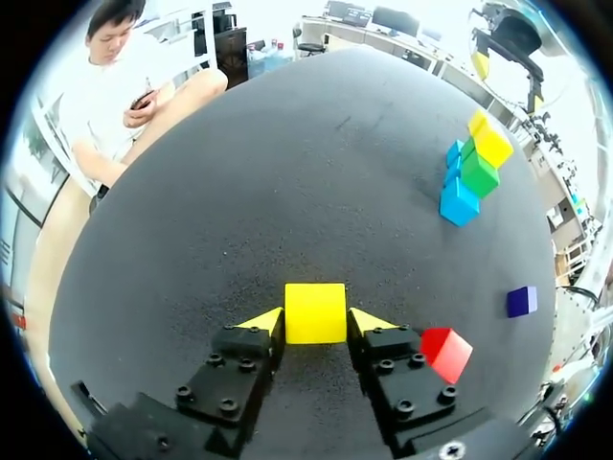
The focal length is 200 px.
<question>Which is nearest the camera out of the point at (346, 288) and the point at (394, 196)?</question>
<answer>the point at (346, 288)</answer>
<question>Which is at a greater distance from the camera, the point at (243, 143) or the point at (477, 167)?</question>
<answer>the point at (243, 143)</answer>
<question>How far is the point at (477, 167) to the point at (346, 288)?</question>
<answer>155mm</answer>
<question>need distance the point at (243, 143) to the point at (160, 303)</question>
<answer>160mm</answer>
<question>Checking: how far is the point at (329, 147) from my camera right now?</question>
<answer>184mm</answer>
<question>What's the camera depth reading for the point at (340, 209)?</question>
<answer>155mm</answer>
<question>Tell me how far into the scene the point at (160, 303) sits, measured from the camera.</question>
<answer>105mm</answer>
